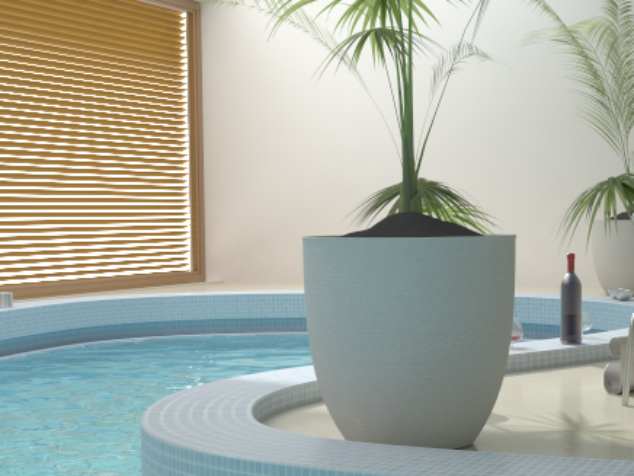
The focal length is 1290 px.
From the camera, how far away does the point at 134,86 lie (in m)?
13.4

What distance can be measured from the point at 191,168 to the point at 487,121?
334 cm

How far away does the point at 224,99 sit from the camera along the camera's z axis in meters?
13.9

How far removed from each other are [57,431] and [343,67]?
794 centimetres

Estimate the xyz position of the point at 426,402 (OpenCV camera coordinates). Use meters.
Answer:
(0.32, 0.48, 3.72)

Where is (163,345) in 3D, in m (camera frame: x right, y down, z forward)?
(-1.16, 0.82, 9.77)

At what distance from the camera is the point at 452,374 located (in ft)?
12.2

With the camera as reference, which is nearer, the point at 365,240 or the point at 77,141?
the point at 365,240

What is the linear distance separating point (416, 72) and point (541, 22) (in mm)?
1349

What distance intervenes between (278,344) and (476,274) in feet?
20.1

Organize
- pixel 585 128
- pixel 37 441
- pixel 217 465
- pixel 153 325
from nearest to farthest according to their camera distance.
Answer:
pixel 217 465, pixel 37 441, pixel 153 325, pixel 585 128

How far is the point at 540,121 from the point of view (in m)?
12.3

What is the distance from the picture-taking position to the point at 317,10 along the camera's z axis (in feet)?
43.9

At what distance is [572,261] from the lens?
6.17 m

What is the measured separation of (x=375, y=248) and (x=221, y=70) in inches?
412

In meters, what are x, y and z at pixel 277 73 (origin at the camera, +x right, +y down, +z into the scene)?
(-0.41, -1.71, 13.60)

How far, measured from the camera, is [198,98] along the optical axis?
13.9 m

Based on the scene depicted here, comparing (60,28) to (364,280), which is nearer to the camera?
(364,280)

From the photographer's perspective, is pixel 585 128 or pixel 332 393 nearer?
pixel 332 393

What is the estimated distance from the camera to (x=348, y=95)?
43.4ft

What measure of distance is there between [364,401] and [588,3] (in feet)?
29.7

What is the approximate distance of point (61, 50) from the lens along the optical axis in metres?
12.3

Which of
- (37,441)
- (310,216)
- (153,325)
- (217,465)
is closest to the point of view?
(217,465)
